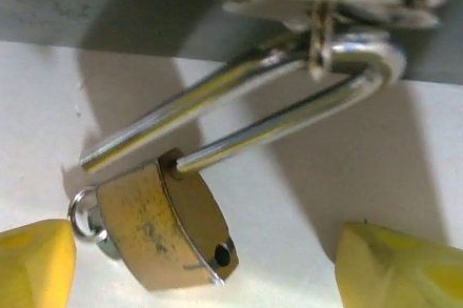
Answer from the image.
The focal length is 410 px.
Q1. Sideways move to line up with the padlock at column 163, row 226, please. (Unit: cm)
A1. Left by 1.0 cm.

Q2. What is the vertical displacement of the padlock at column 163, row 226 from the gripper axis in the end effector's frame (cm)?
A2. Up by 0.8 cm.

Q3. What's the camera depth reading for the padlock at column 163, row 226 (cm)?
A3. 8.8 cm.

